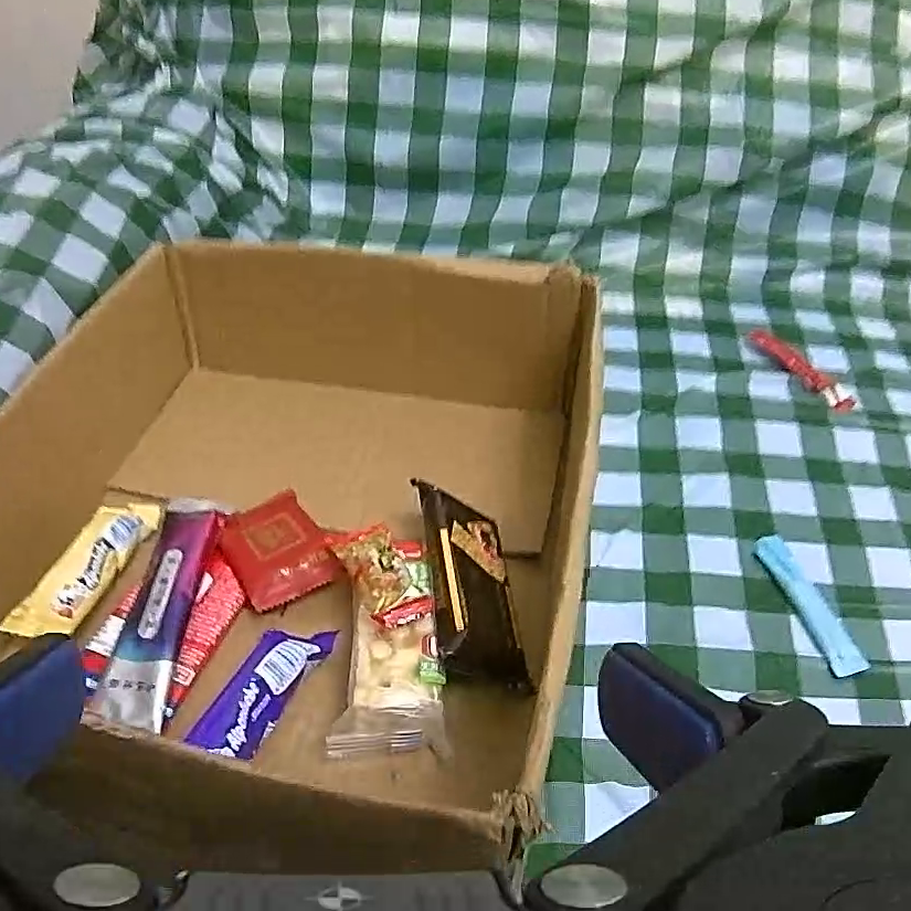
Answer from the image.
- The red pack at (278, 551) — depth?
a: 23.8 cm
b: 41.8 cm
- b
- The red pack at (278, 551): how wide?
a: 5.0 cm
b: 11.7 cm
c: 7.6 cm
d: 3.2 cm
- a
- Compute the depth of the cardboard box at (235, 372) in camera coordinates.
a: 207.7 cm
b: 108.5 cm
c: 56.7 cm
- c
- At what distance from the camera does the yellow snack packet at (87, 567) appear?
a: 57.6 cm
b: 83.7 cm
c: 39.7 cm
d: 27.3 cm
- c
